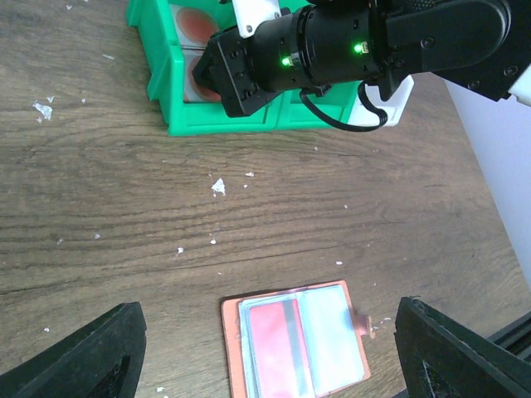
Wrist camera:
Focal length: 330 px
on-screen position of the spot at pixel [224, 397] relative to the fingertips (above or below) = below
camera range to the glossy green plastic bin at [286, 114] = 353 millimeters
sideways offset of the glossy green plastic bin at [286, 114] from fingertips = right: 18 millimeters
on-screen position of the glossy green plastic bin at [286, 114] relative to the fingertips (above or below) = above
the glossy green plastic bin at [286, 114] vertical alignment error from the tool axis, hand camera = up: 10 millimeters
